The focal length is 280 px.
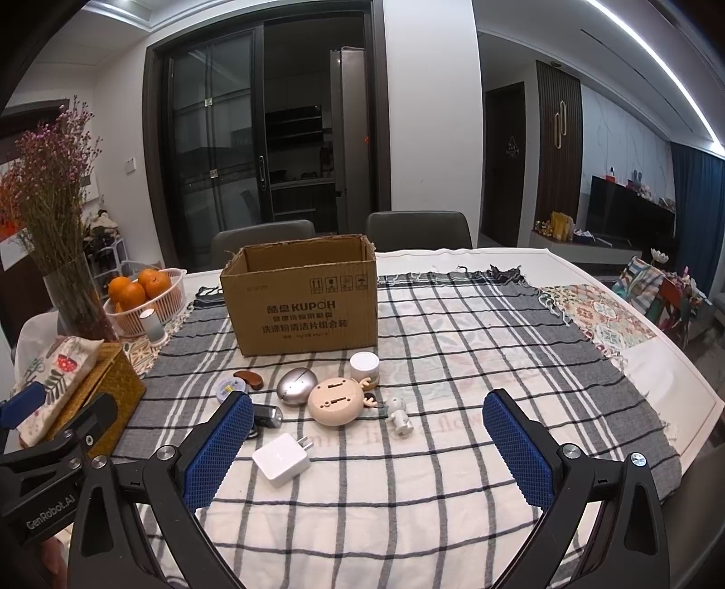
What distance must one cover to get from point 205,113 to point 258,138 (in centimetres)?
44.7

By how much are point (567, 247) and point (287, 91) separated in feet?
12.202

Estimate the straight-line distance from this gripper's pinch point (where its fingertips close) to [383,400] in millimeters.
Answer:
247

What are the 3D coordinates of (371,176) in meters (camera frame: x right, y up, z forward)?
(0.028, 0.858, 1.618)

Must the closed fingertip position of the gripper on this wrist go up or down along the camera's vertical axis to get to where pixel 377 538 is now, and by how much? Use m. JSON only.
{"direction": "down", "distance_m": 0.180}

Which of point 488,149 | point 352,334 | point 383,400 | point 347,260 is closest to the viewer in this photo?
point 383,400

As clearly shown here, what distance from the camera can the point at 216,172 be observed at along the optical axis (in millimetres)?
1424

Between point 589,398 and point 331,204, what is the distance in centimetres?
349.8

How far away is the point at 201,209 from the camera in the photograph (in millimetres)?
1534

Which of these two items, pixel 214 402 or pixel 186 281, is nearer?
pixel 214 402

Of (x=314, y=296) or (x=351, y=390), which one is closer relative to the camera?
(x=351, y=390)

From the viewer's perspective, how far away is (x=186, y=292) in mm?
688

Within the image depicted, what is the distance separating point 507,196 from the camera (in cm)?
291.4

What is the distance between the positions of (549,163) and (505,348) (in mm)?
2820

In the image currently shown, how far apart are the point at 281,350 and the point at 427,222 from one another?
686 millimetres

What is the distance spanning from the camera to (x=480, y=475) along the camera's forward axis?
0.828ft

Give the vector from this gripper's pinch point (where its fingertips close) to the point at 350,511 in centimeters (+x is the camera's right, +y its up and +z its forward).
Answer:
(-1.7, -16.4, 10.1)

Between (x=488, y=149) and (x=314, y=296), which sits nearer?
(x=314, y=296)

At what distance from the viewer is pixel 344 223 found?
1.841 meters

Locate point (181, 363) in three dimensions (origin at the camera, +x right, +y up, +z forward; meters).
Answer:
(-0.339, -0.094, 0.425)

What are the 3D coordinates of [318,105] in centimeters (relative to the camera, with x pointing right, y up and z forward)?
(-61.4, 261.0, 279.5)

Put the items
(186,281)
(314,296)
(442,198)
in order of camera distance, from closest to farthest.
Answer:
(314,296) < (186,281) < (442,198)

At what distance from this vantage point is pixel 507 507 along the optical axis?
0.212 meters

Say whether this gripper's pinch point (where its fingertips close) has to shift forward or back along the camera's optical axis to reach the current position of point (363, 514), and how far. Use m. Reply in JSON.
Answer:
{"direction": "forward", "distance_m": 0.097}

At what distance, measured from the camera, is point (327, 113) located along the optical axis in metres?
2.877

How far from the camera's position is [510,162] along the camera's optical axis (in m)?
2.684

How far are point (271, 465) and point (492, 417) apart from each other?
0.823 feet
